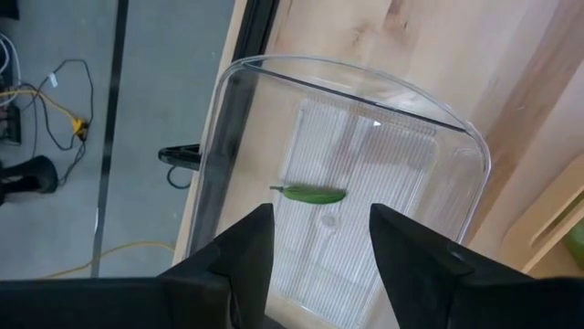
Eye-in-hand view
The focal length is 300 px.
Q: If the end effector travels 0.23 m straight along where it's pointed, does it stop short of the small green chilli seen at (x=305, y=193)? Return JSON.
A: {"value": false}
